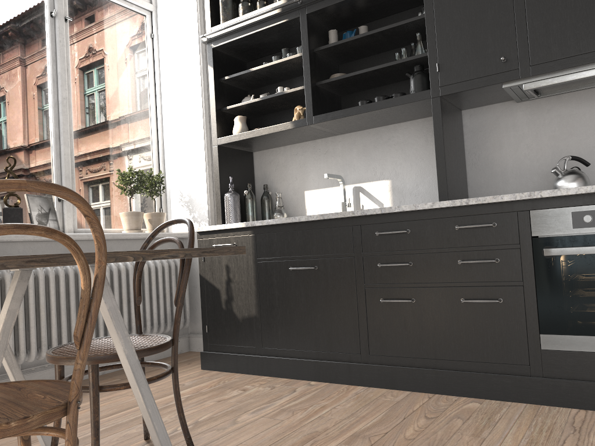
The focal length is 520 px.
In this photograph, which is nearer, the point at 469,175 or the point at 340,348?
the point at 340,348

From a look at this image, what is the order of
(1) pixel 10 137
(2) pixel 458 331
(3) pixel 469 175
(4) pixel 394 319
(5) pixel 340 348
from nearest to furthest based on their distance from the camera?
(2) pixel 458 331 < (4) pixel 394 319 < (5) pixel 340 348 < (3) pixel 469 175 < (1) pixel 10 137

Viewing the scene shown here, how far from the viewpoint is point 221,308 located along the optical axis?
11.0 feet

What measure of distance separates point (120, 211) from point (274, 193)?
1.21 meters

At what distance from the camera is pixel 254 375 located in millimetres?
3177

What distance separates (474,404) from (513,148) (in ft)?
4.76

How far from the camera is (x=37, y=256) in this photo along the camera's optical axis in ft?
3.84

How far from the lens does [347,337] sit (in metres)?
2.84

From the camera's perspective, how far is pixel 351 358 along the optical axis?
2.82 meters

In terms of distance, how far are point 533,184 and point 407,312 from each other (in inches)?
40.9

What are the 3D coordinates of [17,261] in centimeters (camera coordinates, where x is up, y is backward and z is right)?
(-7, -113, -61)

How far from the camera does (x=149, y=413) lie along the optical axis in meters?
1.58

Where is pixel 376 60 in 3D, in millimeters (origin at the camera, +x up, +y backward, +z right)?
(1098, -3379, 516)

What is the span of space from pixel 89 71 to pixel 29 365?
7.02 feet

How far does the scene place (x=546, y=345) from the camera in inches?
90.1

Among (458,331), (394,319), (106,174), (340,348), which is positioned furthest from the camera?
(106,174)

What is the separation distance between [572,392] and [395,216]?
44.1 inches

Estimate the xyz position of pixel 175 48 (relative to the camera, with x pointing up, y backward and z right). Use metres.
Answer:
(1.48, -4.27, -1.01)

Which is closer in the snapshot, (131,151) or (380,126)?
(380,126)

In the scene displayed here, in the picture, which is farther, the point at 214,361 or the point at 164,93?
the point at 164,93

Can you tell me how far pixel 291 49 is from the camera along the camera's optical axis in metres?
3.75

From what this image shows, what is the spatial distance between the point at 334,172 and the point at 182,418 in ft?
6.90

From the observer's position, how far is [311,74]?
10.6 ft
